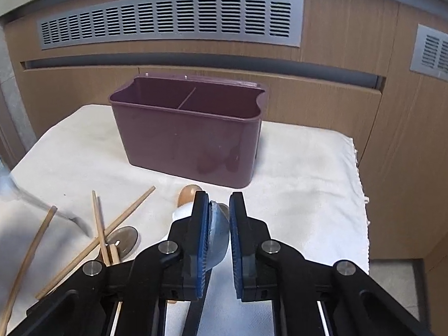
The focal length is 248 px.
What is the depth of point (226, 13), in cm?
34.7
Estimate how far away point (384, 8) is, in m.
0.268
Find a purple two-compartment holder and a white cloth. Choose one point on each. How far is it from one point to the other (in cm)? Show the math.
Purple two-compartment holder: at (188, 132), depth ≈ 27.0 cm
White cloth: at (300, 184), depth ≈ 29.6 cm
Gap in the image plane ≈ 15.2 cm
Depth gap = 29.6 − 27.0 = 2.6 cm
Total distance = √(gap in the image plane² + depth gap²) = √(15.2² + 2.6²) = 15.4 cm
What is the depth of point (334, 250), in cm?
21.2
